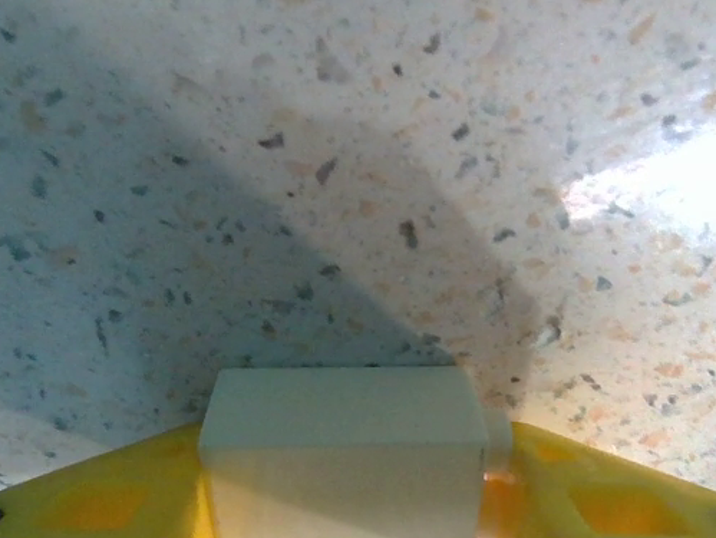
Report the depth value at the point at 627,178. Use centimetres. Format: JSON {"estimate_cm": 7.2}
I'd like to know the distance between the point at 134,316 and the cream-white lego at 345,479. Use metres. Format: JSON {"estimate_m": 0.038}
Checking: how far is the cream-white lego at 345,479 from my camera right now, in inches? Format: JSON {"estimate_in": 3.0}
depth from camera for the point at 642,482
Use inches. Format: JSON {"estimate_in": 2.8}
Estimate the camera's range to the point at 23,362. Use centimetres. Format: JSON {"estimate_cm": 8.6}
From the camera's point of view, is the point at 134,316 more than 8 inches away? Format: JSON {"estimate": false}
